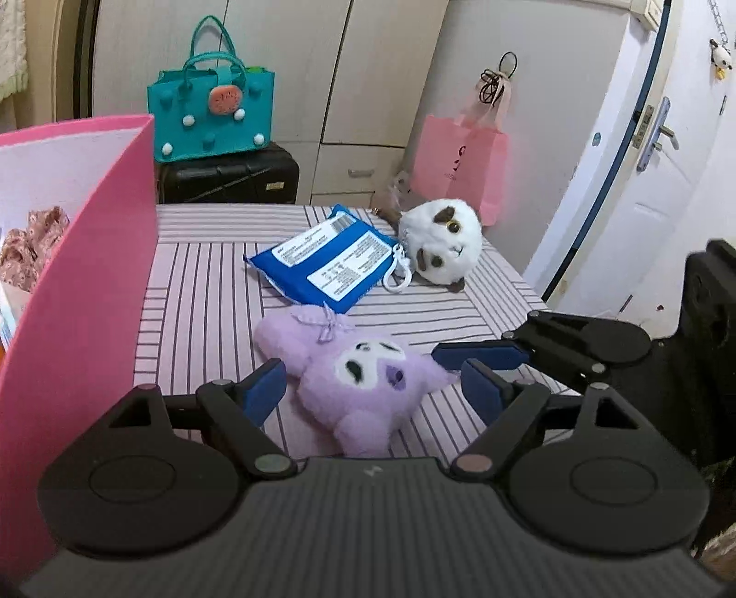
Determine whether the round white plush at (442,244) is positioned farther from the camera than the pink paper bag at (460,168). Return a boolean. False
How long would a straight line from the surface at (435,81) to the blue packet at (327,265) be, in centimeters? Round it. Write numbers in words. One hundred two centimetres
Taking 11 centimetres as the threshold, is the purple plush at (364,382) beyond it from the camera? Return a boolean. True
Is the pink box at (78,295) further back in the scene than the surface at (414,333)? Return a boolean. False
